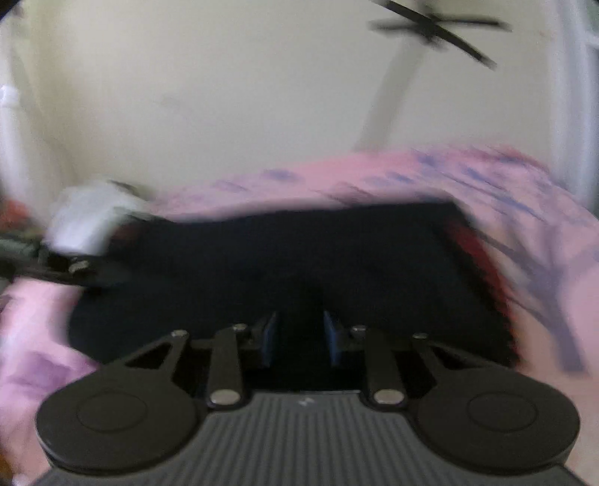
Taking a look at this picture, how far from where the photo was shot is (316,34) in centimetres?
33.5

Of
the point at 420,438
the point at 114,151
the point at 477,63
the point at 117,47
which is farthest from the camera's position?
the point at 114,151

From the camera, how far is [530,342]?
131mm

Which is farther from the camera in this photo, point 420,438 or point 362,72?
point 362,72

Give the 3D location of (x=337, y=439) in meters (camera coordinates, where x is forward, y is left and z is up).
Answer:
(0.043, -0.006, -0.035)

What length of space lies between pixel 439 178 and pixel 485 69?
0.21 metres

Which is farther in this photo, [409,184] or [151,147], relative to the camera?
[151,147]

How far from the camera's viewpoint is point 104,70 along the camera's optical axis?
409 mm

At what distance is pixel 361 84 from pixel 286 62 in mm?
124

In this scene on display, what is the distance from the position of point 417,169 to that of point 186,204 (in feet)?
1.51

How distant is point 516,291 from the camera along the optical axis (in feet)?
0.56

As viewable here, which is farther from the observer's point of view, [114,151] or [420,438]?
[114,151]

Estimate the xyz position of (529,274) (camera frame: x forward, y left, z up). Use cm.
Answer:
(18.0, -19.0, -2.1)

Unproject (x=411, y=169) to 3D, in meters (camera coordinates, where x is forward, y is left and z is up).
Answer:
(0.415, -0.171, 0.131)

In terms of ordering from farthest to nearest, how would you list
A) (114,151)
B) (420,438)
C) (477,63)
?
(114,151), (477,63), (420,438)

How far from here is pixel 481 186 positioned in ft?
1.16

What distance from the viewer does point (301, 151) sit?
0.45 m

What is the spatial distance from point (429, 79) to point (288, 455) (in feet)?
1.51

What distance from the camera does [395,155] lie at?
1.363 feet

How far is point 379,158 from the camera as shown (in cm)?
42.5

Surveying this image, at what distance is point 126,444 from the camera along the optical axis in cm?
3.5

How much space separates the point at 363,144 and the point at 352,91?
0.09m

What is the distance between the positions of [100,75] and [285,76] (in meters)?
0.47
